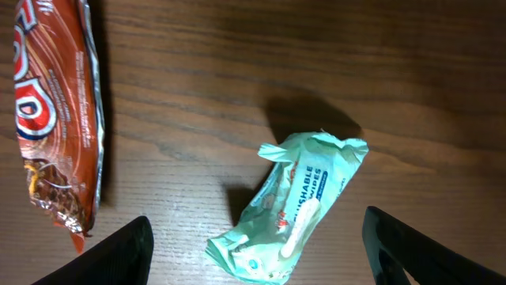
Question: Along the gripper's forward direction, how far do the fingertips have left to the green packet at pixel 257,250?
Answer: 42 millimetres

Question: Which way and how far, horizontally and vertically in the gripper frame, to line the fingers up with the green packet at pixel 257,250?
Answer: right 4 millimetres / down 54 millimetres

